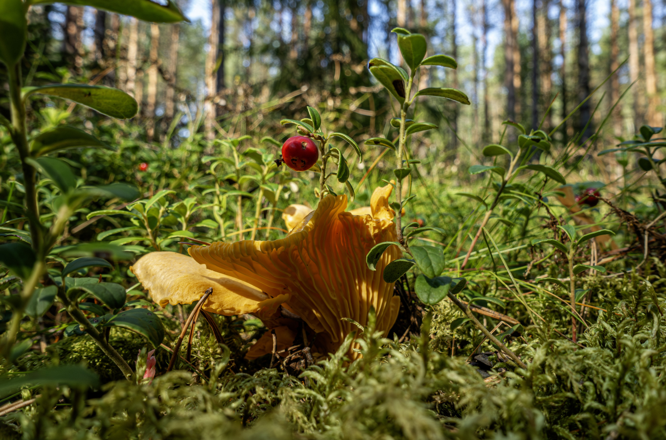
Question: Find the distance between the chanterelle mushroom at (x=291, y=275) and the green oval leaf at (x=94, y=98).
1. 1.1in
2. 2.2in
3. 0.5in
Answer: 2.

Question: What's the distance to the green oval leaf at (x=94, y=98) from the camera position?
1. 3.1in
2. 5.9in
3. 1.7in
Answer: 1.

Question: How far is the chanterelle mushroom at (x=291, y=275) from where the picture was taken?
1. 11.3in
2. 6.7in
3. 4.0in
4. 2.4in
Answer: 3.

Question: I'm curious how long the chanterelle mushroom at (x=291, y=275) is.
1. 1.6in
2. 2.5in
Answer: 2.

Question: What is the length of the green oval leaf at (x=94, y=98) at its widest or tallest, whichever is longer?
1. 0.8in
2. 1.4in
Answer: 1.

